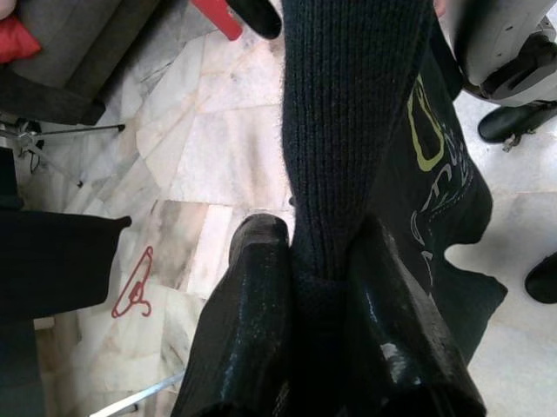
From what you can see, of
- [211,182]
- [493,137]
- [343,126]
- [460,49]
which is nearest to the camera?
[343,126]

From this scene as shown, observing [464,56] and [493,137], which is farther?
[493,137]

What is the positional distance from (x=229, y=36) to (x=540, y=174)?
0.976m

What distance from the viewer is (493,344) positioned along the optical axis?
0.658 metres

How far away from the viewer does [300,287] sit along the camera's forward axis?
6.9 cm

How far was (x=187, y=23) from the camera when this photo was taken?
1.315m

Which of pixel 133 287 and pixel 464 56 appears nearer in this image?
pixel 464 56

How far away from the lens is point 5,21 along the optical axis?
1.153 metres

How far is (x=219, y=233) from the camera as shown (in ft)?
3.534

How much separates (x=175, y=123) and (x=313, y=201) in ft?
4.298

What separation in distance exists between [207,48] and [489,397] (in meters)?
1.270

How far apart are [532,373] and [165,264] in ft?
3.398

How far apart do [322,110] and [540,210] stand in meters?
0.761

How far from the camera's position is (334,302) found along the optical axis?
0.224 feet

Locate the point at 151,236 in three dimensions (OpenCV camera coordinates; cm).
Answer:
(-47.2, 10.6, 127.1)

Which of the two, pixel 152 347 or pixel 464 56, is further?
pixel 152 347

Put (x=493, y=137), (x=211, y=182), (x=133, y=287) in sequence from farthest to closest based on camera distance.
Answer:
(x=133, y=287) > (x=211, y=182) > (x=493, y=137)

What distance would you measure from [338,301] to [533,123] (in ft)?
2.524

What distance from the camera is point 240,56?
1.131 metres

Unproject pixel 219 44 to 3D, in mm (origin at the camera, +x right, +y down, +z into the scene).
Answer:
(-212, -562, 1198)

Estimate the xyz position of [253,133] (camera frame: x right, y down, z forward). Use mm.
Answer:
(-83, -225, 1054)

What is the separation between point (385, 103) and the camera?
0.062 m

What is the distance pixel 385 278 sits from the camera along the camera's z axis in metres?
0.061
